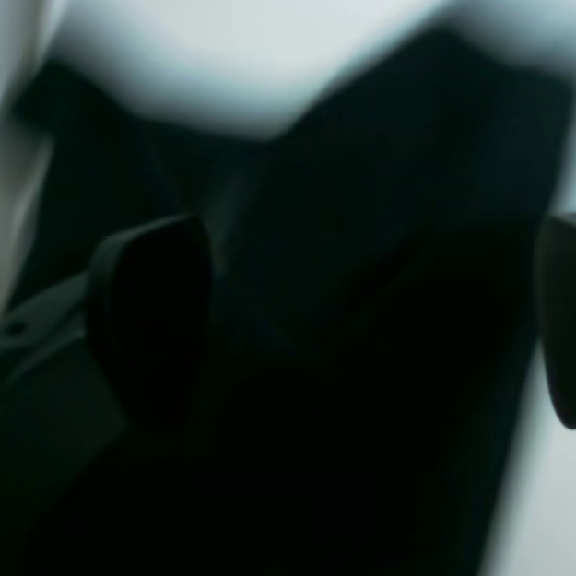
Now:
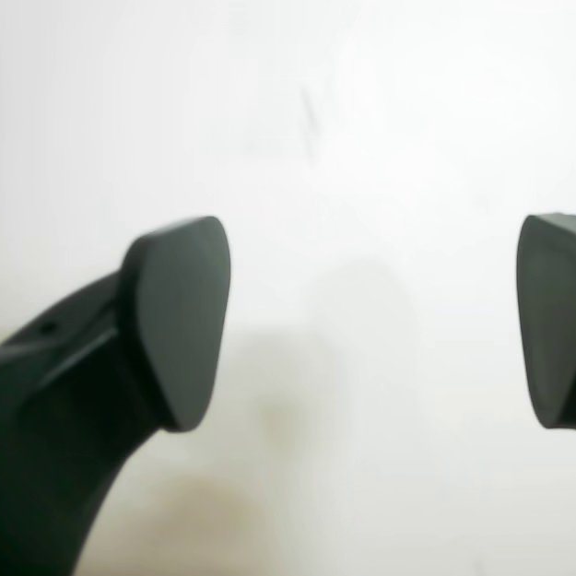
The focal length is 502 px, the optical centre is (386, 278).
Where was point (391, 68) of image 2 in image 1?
out of view
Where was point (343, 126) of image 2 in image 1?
out of view
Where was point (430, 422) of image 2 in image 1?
out of view
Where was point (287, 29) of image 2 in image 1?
out of view
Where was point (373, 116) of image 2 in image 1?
out of view
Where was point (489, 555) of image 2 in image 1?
out of view
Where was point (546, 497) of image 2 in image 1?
out of view
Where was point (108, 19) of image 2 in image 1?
out of view
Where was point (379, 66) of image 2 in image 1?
out of view
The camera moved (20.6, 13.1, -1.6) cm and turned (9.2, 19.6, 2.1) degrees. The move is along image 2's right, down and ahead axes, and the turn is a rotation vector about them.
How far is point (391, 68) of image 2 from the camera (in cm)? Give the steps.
In image 1: out of view, so can't triangulate
Depth ≈ 20.4 cm
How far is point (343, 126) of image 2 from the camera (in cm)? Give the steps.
In image 1: out of view, so can't triangulate
Depth ≈ 19.8 cm
